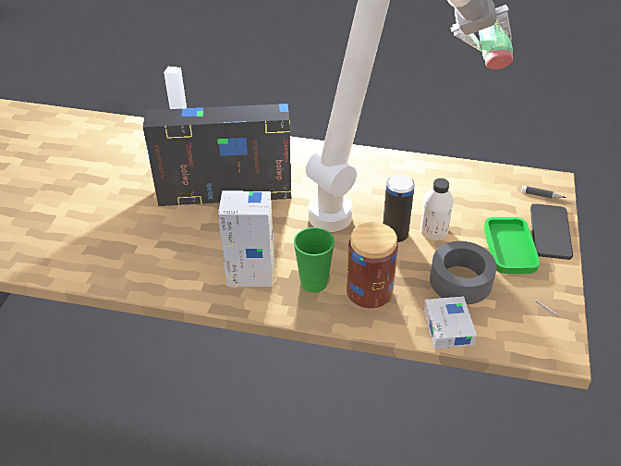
Q1. What's the z-distance of the cup seen at x=313, y=263 from the camera? A rough figure will do. Answer in a sentence.
A1. It's about 4 feet away.

Q2. Distance of the phone seen at x=551, y=231 from the lens? A rough figure will do. Answer in a sentence.
A2. It's roughly 5 feet from the lens.

Q3. whats closer to the camera pixel x=22, y=393 or the box seen at x=449, y=323
Tell me briefly.
A3. Should be the box seen at x=449, y=323.

Q4. Given 3 feet, is pixel x=260, y=260 nearer the camera than that?
A4. no

Q5. For this image, determine the depth of pixel x=598, y=261. A rough figure will do. Answer in a sentence.
A5. It's 8 feet away.

Q6. What's the distance from my viewpoint to pixel x=494, y=54? A rough figure will do. Tell me briefly.
A6. 5 feet.

